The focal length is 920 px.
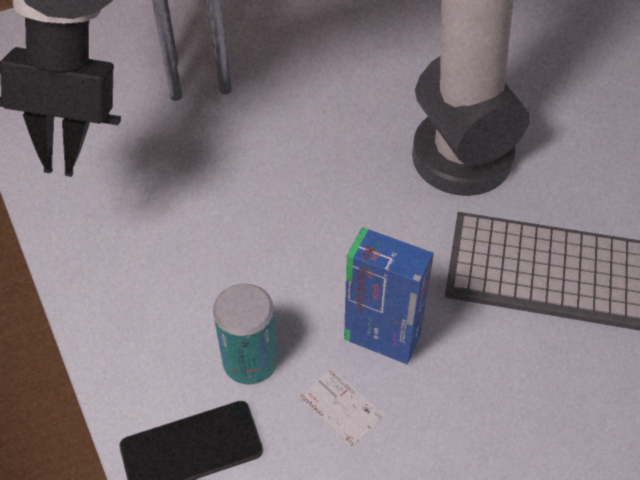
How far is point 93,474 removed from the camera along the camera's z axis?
2006 millimetres

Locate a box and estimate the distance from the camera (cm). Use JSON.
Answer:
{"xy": [386, 294], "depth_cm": 99.5}

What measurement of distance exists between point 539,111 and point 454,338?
406mm

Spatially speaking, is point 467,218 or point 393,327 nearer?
point 393,327

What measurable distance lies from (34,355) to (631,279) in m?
1.50

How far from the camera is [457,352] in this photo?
43.43 inches

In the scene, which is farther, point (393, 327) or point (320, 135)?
point (320, 135)

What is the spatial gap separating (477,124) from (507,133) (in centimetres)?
6.3

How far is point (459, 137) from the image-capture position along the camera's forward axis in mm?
1146

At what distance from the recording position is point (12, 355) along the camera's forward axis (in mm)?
2179

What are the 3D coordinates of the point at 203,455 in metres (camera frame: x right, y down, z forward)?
(-0.129, 0.238, 1.020)

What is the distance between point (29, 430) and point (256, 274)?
112.9 centimetres

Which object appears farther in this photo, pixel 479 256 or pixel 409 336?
pixel 479 256

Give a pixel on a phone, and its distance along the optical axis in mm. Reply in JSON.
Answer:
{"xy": [193, 445], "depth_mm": 1027}

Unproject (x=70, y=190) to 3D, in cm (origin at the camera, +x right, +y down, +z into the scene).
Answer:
(-33.8, -6.7, 125.3)

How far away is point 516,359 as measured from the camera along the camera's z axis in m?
1.10

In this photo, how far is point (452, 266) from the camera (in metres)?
1.16

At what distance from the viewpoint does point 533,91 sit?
135.8 centimetres

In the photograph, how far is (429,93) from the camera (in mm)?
1187
